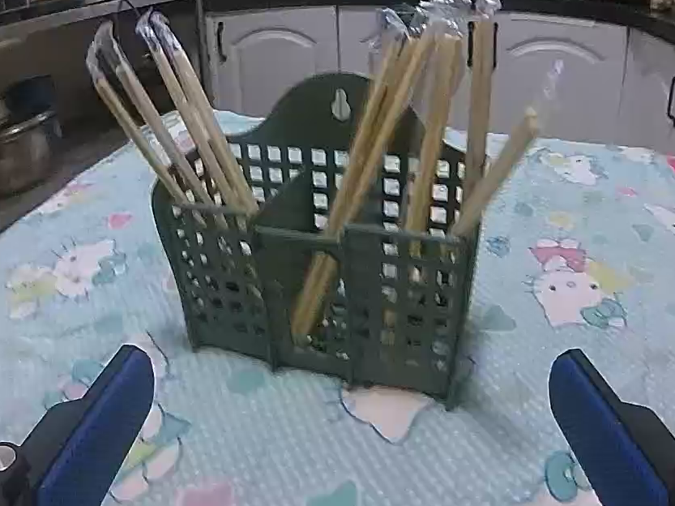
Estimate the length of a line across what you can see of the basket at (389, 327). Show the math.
True size ≈ 17.4 cm
Edges: (289, 366), (354, 75)
Size in pixels = √((354 − 289)² + (366 − 75)²) = 298 px
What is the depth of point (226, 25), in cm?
142.9
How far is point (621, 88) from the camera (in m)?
1.195
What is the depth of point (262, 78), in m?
1.479
